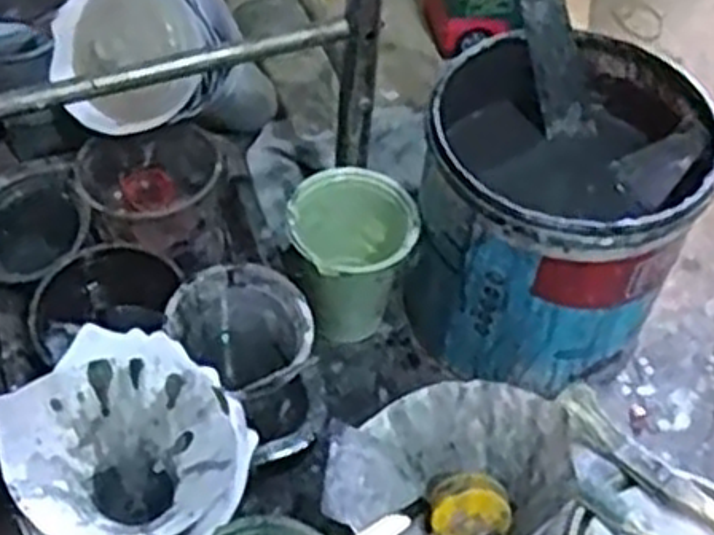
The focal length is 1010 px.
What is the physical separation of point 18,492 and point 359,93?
1.109 ft

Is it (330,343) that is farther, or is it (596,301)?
(330,343)

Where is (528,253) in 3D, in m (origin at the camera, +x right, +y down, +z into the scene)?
(0.101, -0.009, 0.618)

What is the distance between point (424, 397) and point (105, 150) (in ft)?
1.067

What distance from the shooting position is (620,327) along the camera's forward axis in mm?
685

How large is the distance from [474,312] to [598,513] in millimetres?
177

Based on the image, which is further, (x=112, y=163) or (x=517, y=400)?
(x=112, y=163)

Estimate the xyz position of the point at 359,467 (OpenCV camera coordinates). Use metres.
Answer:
(0.001, 0.111, 0.567)

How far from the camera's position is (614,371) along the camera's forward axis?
746 millimetres

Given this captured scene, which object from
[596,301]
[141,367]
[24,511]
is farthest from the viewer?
[596,301]

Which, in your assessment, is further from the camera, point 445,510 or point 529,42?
point 529,42

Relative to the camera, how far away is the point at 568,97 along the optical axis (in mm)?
708

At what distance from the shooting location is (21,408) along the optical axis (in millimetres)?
532

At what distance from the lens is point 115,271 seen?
69.3cm

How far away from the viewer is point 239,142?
845 mm

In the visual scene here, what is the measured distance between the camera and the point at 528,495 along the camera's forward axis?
22.56 inches

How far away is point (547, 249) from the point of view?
1.979ft

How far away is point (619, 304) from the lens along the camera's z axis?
655 mm

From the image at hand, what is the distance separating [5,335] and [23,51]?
0.681ft

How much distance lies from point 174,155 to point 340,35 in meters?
0.191

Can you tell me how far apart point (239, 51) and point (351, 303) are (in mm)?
206

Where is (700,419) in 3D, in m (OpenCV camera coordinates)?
(0.237, 0.105, 0.738)

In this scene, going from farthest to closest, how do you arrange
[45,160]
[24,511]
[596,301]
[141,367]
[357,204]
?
[45,160] > [357,204] > [596,301] > [141,367] > [24,511]
